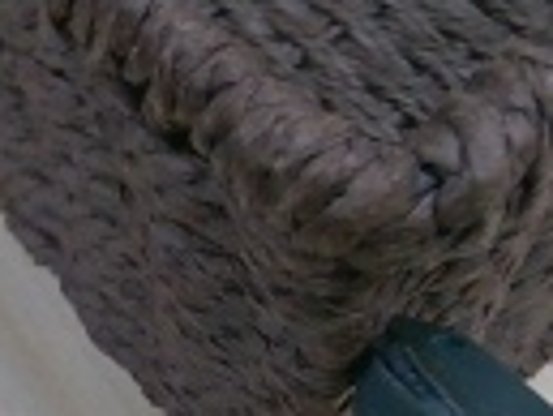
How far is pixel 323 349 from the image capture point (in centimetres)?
9.7

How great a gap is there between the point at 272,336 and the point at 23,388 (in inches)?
4.15

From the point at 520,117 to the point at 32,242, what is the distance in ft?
0.446

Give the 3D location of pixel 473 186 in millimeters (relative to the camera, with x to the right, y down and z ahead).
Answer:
(16, -2, 87)

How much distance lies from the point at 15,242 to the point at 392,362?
14.1 centimetres

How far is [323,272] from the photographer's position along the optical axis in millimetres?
89

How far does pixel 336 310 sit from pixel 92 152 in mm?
60

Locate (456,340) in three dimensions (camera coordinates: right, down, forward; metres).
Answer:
(0.017, 0.013, 0.097)

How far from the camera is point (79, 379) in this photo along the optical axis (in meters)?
0.196

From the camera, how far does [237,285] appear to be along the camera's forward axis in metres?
0.107

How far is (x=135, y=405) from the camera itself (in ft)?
0.634

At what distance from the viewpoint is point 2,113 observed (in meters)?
0.174

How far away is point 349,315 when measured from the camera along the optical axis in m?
0.092

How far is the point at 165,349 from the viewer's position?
166 mm

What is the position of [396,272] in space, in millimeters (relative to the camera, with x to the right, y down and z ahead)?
(11, 6, 90)

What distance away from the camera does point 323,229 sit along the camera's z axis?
3.33 inches
